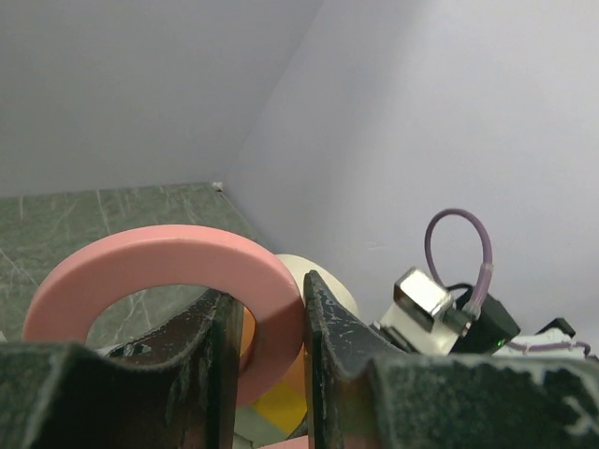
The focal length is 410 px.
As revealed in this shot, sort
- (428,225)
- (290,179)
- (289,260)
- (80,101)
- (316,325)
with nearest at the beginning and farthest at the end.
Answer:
(316,325) < (289,260) < (80,101) < (428,225) < (290,179)

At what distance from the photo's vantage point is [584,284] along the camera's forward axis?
0.718 m

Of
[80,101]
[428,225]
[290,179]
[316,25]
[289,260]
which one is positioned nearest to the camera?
[289,260]

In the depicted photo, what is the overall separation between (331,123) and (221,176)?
0.372 m

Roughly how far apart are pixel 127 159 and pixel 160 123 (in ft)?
0.353

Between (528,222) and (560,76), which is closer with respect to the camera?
(560,76)

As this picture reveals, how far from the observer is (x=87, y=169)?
0.817m

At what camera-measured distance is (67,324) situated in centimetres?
10.1

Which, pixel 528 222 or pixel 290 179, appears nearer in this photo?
pixel 528 222

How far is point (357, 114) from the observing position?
35.94 inches

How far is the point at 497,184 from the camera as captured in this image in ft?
2.537

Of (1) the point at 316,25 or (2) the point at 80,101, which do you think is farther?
(1) the point at 316,25

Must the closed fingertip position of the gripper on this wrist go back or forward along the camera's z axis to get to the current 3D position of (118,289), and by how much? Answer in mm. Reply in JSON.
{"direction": "back", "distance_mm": 50}

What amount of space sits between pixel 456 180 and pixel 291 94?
0.449m

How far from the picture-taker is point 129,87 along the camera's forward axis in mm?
745

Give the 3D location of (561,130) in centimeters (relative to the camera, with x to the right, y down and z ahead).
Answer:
(45.5, -16.4, 70.5)

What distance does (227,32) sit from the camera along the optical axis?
2.642 ft

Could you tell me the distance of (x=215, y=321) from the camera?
0.303 ft

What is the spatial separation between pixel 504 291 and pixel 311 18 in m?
0.726

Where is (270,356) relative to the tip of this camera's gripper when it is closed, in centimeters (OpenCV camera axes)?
(0.1, 1.6, -4.4)

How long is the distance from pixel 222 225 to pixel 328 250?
0.897ft

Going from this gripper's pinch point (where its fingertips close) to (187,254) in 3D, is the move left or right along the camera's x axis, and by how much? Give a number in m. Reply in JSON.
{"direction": "left", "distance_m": 0.019}

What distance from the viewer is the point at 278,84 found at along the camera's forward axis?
102.0 centimetres

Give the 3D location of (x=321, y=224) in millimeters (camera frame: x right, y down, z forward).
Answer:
(54, -1, 1010)

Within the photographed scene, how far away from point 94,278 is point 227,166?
3.489ft

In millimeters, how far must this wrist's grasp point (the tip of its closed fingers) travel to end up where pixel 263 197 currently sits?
962

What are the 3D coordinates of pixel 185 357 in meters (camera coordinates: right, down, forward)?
(-0.019, 0.023, 0.068)
